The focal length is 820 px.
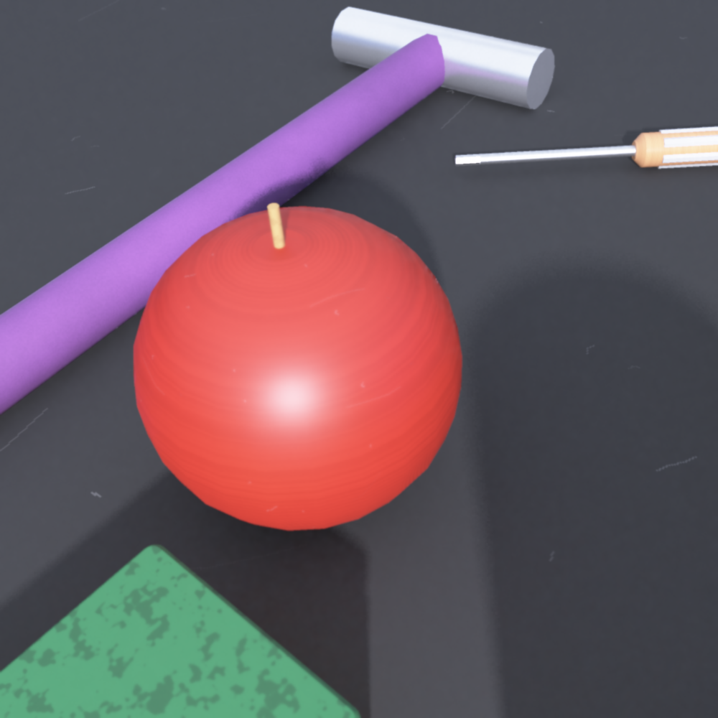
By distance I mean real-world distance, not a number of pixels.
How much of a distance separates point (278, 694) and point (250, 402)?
2.24 inches

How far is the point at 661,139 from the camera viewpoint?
32.6 cm

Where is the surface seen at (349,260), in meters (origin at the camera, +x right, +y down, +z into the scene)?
(-0.002, -0.022, 0.182)

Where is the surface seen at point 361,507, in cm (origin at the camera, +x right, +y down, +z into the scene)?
(0.1, 3.5, 19.1)

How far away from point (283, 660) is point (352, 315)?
70 mm

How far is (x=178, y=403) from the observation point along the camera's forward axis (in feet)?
0.584

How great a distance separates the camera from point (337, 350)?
17.1 centimetres

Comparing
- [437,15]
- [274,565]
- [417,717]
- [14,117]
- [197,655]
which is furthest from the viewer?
[437,15]

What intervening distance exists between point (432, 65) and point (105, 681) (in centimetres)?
30.6

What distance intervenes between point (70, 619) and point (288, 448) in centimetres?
5.6

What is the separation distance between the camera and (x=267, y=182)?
0.312 m

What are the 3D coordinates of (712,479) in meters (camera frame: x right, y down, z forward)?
(0.096, 0.033, 0.222)

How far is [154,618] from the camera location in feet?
0.542

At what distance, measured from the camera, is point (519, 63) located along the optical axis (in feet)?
1.191

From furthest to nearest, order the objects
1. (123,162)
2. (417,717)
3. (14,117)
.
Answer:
(14,117)
(123,162)
(417,717)

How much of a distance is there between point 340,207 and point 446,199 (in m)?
0.043

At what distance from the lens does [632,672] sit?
18.5 centimetres

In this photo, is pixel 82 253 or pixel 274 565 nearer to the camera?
pixel 274 565

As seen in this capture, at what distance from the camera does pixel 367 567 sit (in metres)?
0.210

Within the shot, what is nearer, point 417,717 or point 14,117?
point 417,717

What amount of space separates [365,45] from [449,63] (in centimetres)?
4.9

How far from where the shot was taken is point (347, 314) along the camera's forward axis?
0.174 meters

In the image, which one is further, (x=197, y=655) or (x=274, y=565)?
(x=274, y=565)
